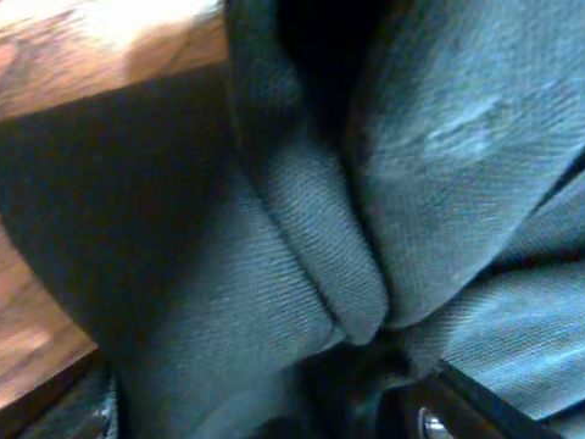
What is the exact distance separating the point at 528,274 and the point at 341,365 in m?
0.048

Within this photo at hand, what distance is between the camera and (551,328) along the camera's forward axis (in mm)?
97

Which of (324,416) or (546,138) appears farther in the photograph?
(324,416)

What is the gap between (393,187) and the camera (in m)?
0.064

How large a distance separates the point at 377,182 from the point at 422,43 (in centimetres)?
2.1

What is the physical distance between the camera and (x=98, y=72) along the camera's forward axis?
7.3 cm

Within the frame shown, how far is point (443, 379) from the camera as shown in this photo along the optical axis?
0.236 feet

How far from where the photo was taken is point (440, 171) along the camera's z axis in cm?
6.4

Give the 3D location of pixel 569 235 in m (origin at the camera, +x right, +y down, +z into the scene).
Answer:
(0.068, 0.004, 0.100)

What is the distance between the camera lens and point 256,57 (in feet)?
0.207

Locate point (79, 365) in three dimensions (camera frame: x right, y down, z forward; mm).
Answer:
(-39, 26, 69)

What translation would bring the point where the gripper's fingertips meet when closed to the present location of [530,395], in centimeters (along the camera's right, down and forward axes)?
(6.9, 1.2, 1.1)

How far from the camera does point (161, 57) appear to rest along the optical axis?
7.6cm

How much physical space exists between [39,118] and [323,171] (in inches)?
2.10

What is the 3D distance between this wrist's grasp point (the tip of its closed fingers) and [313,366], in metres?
0.012

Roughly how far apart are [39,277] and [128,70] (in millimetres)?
45

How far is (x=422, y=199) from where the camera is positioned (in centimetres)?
6.7

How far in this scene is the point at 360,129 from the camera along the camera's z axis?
6.2 cm

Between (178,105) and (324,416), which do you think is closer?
(178,105)

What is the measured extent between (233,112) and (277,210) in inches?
0.71

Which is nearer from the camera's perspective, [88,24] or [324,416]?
[88,24]

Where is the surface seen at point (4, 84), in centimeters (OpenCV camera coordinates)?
(-5.2, -2.5, 6.8)

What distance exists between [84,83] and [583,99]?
0.280ft

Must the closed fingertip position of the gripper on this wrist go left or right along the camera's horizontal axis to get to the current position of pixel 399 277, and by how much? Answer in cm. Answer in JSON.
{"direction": "right", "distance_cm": 2.6}
